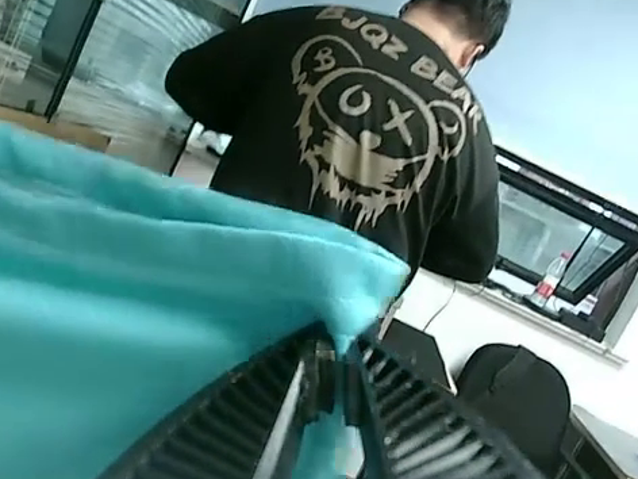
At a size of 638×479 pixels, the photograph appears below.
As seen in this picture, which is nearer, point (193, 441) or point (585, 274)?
point (193, 441)

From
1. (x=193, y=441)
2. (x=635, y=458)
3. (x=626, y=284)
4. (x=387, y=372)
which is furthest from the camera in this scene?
(x=626, y=284)

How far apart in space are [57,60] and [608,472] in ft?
6.169

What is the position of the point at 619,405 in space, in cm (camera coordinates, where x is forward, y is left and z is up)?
(212.7, -106.3, -58.6)

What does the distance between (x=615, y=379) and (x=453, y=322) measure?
60.2 centimetres

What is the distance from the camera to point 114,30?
5.913 feet

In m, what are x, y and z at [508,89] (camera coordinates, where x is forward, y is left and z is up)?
(2.008, -0.627, 0.494)

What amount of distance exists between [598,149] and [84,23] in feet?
5.292

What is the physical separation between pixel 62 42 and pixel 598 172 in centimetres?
166.9

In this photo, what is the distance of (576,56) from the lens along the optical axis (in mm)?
1980

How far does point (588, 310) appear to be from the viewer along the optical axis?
2.197 metres

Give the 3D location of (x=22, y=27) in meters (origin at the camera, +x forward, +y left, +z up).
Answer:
(1.569, 0.733, 0.524)

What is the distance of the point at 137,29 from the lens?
1870 mm

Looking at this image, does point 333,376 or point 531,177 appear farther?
point 531,177

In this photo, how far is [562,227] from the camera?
217.8 cm

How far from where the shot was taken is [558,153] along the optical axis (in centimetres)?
201.5

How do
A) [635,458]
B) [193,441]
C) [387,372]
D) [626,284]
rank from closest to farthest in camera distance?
[193,441], [387,372], [635,458], [626,284]

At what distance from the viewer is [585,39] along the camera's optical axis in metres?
1.973

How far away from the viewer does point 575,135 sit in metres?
2.005

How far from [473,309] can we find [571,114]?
0.736 m

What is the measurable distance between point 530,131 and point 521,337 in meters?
0.719

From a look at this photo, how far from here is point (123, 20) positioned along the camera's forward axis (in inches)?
71.55

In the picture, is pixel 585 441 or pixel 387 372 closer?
pixel 387 372
